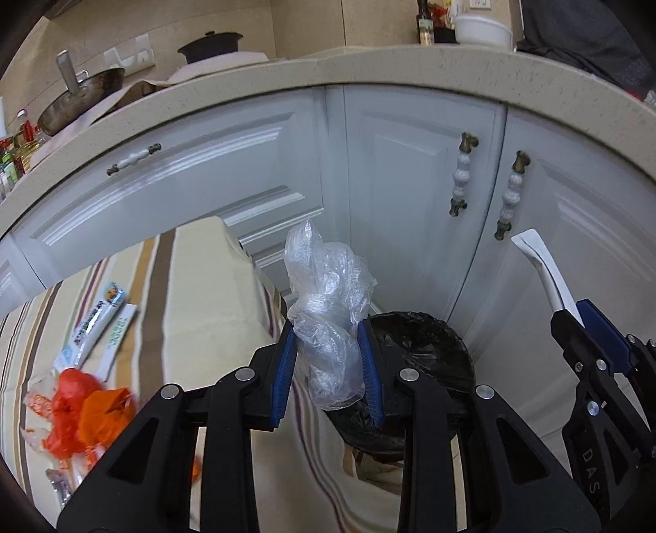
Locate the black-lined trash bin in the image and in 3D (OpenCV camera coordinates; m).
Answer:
(435, 349), at (0.208, 0.165, 0.447)

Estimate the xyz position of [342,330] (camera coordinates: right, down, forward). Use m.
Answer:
(0.006, 0.028, 0.107)

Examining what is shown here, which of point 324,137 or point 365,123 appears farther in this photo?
point 324,137

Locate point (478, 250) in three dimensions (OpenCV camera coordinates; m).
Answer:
(0.222, -0.022, 0.329)

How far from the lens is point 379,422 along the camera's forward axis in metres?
0.063

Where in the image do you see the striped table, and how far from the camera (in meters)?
[185, 287], 0.233 meters

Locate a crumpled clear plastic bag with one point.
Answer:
(328,312)

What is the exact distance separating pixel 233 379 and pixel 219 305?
15.7cm

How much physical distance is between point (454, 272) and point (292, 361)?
37.2 centimetres

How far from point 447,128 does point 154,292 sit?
41.6cm

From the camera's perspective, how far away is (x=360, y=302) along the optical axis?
0.118 metres

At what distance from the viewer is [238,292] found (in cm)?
22.7

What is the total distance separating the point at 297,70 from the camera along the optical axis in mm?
390

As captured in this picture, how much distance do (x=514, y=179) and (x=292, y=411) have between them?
311 millimetres

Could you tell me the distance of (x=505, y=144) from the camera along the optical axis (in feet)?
0.724

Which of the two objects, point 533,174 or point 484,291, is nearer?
point 533,174

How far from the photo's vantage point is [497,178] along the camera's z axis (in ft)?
0.826

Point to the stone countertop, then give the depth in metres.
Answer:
[369,66], 0.306 metres

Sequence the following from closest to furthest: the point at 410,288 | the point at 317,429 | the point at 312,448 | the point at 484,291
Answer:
the point at 312,448 < the point at 317,429 < the point at 484,291 < the point at 410,288

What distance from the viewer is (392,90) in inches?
12.78

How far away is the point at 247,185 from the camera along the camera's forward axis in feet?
1.678
